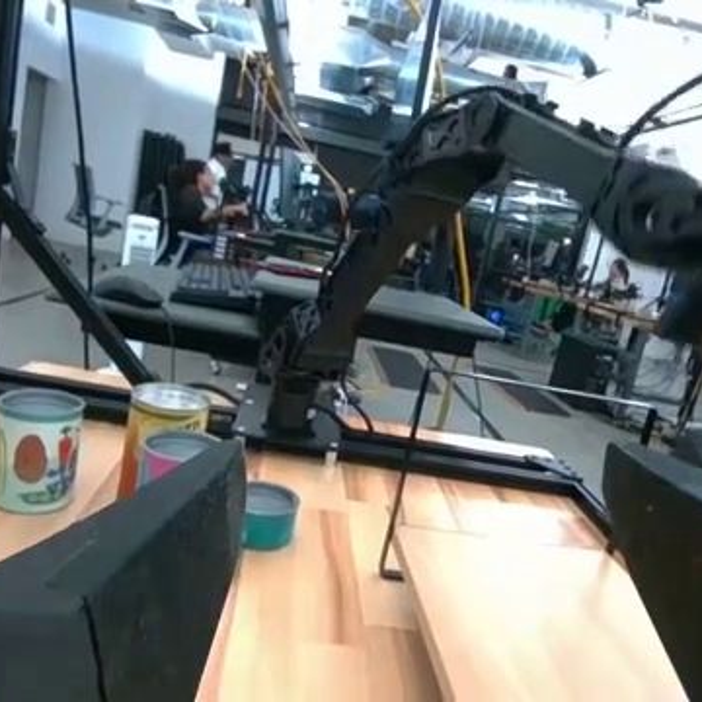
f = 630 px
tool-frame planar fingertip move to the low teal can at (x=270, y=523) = left 9.9 cm; down 26.0 cm
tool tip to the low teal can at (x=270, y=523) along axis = 34.8 cm
